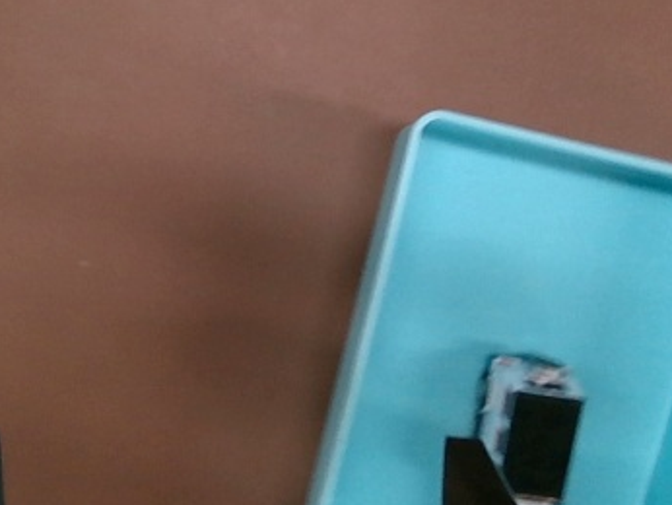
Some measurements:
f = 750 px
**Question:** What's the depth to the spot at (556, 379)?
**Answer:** 0.479 metres

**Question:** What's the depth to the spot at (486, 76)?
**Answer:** 0.476 metres

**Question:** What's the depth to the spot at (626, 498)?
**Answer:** 0.540 metres

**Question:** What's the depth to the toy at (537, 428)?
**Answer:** 0.466 metres

